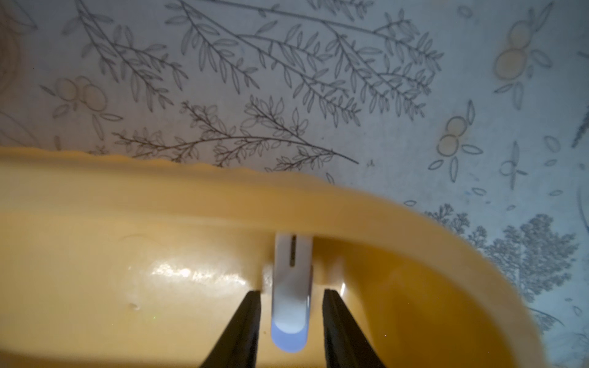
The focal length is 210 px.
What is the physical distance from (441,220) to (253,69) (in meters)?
0.109

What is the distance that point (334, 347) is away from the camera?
68mm

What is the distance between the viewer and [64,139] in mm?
87

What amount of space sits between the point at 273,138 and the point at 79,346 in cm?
14.4

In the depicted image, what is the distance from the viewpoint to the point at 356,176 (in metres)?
0.094

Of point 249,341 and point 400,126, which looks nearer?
point 249,341

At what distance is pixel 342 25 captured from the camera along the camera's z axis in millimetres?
80

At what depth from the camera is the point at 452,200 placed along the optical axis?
99 mm

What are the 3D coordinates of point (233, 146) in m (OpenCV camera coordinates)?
(-0.025, -0.015, 0.089)

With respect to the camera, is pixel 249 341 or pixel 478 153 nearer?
pixel 249 341

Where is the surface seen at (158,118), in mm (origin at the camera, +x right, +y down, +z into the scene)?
(-55, -25, 86)

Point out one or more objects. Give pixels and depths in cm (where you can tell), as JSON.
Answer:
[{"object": "white flash drive", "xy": [291, 287], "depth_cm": 8.6}, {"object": "storage box", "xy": [127, 207]}]

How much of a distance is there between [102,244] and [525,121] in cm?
19.8

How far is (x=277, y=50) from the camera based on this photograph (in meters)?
0.081

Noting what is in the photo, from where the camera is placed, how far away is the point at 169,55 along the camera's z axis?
80mm

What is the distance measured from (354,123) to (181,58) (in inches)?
2.91

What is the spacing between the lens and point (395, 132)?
0.295 ft
